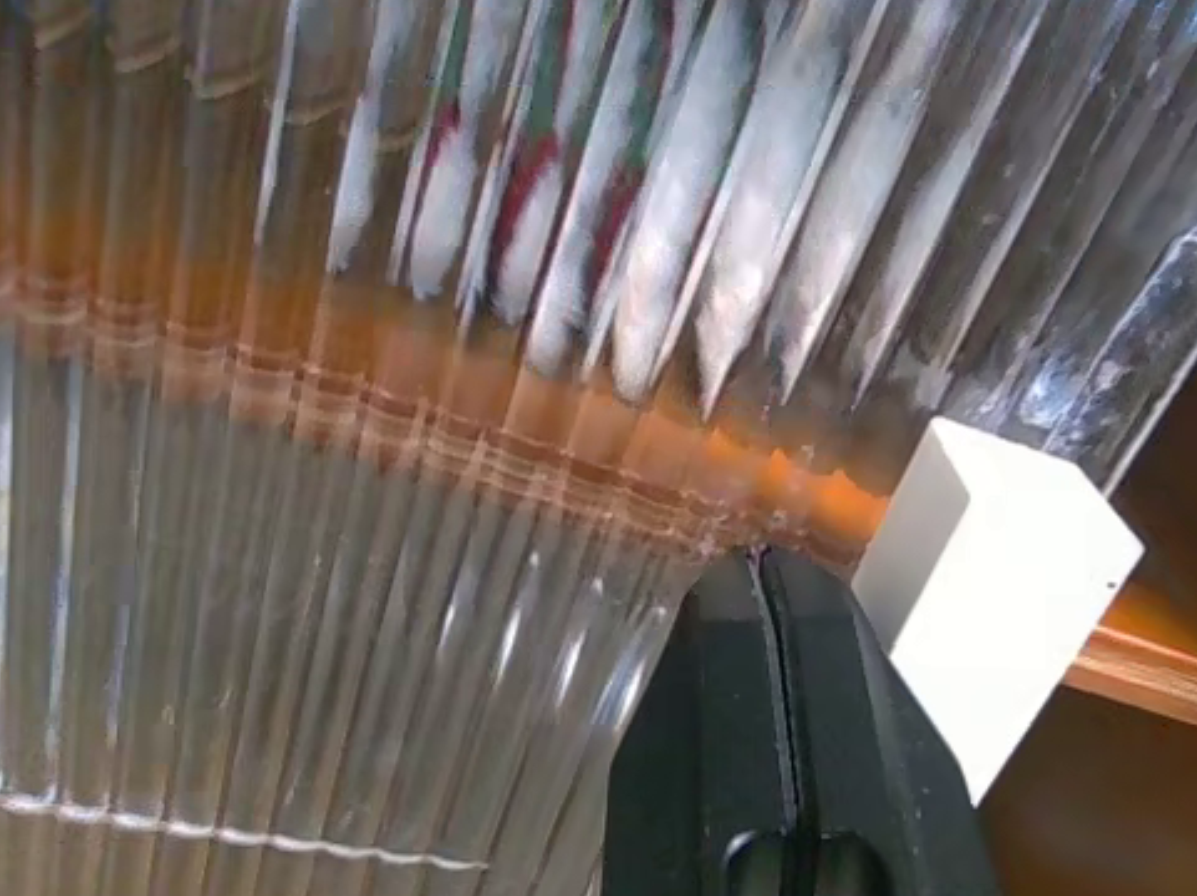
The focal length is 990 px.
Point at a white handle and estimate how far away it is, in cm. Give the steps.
Location: (994, 601)
Opposite edges: (873, 536), (1069, 664)
Span in the image = √((1069 - 873)² + (664 - 536)²) = 234 px
Real span ≈ 2.4 cm
Depth = focal length × real span / span in the image = 990 × 2.4 / 234 = 10.2 cm
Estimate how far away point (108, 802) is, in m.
0.160
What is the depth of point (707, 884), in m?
0.065
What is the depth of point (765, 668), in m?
0.081
